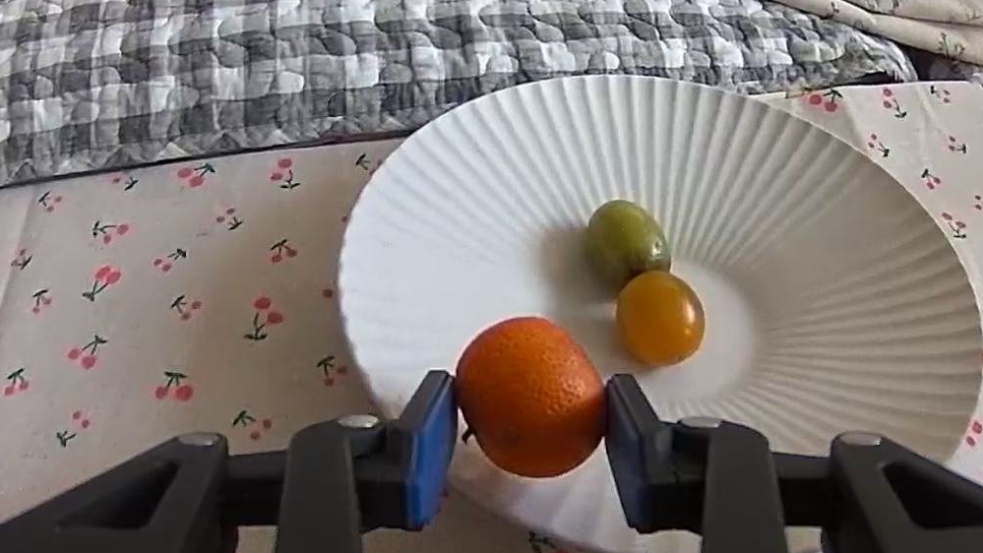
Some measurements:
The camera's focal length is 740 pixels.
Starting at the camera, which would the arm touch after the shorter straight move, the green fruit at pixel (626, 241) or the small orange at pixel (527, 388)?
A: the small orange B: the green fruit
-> A
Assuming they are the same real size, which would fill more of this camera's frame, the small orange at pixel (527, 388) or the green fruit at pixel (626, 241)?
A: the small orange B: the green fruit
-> A
